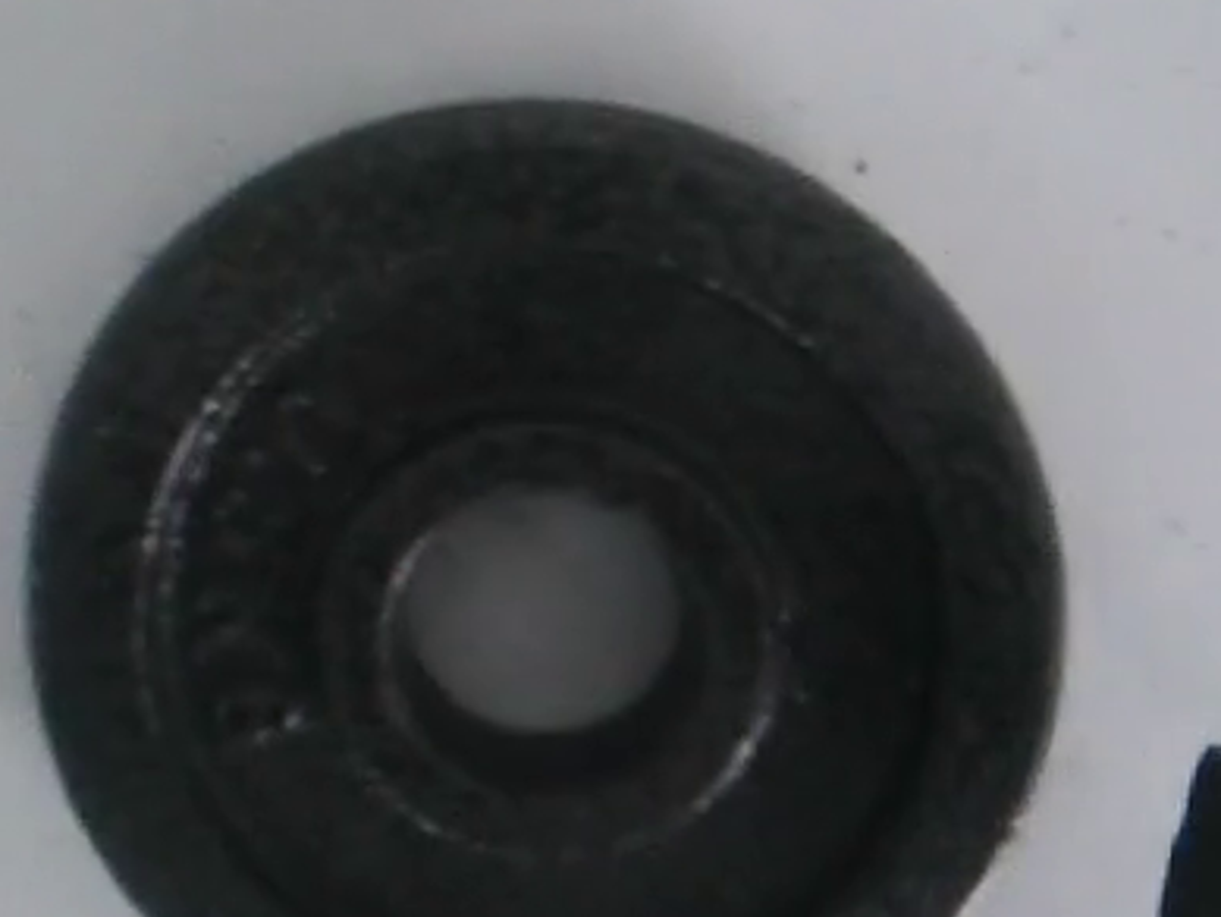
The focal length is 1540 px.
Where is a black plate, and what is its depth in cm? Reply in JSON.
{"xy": [858, 475], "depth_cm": 13.6}
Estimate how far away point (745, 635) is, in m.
0.139
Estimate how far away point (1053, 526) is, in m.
0.138
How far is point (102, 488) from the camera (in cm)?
13.4
